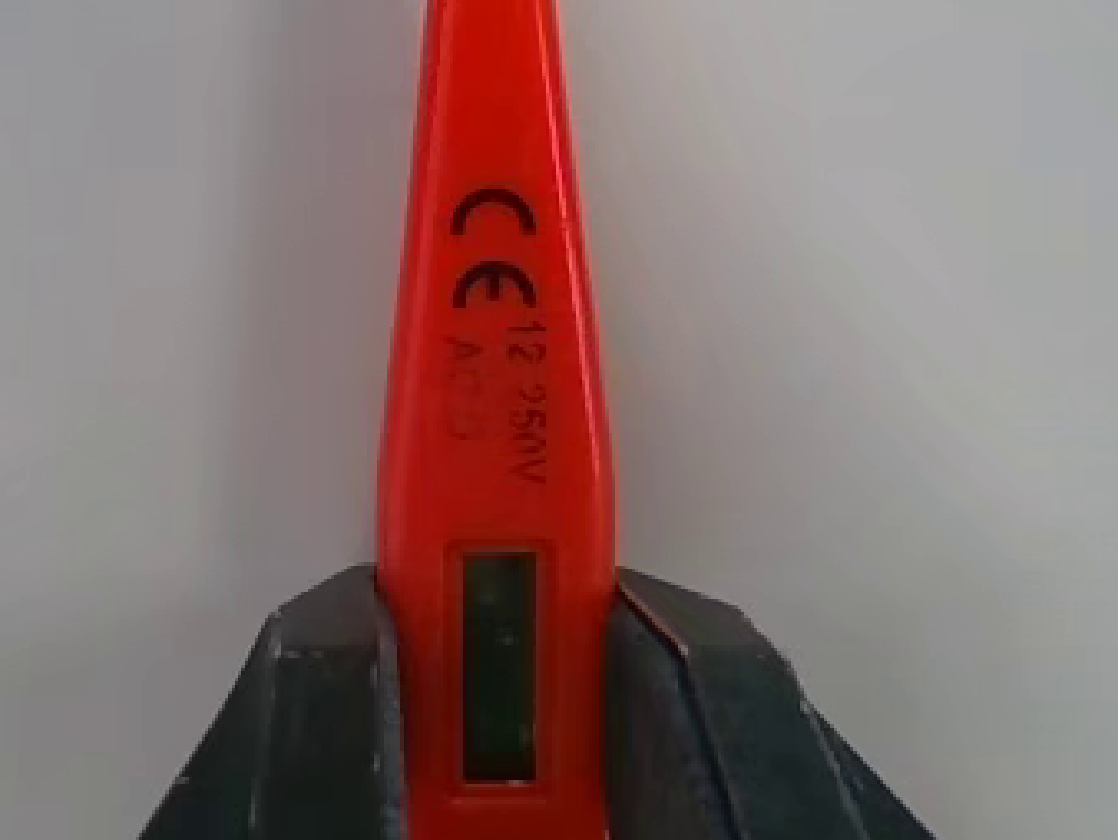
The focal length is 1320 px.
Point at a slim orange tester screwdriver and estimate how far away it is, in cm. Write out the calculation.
Position in the image: (497, 709)
Opposite edges: (382, 479), (610, 479)
Size in the image = 610 - 382 = 228 px
Actual size ≈ 1.5 cm
Depth = focal length · actual size / size in the image = 1320 · 1.5 / 228 = 8.7 cm
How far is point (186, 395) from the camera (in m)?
0.092
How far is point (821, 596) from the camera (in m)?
0.093
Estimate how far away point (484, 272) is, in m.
0.086
